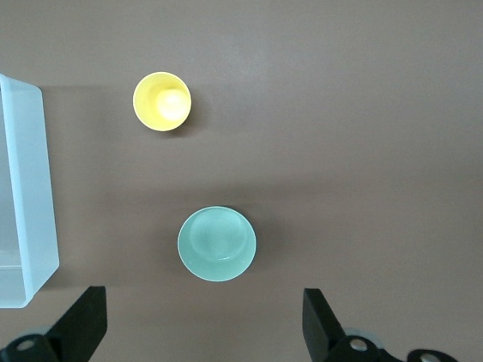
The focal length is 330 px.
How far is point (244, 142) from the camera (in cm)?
52.3
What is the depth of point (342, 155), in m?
0.52
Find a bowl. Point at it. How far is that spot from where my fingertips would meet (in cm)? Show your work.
Where the fingertips would meet: at (206, 293), depth ≈ 16.4 cm
Bowl: at (216, 241), depth ≈ 54.6 cm
Forward = object depth - fingertip depth = 54.6 - 16.4 = 38.2 cm
Right of the fingertips ≈ -0.7 cm
Down from the fingertips ≈ 5.9 cm
Distance = √(forward² + right² + down²) = √(38.2² + (-0.7)² + 5.9²) = 38.7 cm
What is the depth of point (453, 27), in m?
0.49
